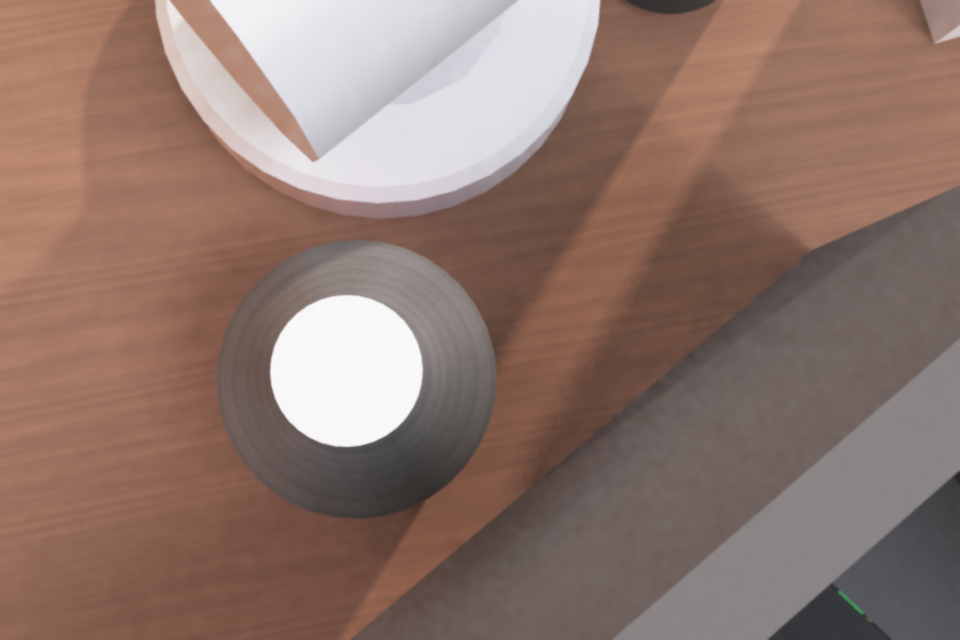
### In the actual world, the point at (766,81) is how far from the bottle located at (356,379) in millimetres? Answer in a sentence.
The bottle located at (356,379) lies at a distance from the point at (766,81) of about 213 mm.

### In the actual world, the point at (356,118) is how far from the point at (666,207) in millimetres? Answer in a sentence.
The point at (666,207) lies at a distance from the point at (356,118) of about 158 mm.

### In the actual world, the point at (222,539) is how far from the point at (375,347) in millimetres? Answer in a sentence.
The point at (375,347) lies at a distance from the point at (222,539) of about 157 mm.

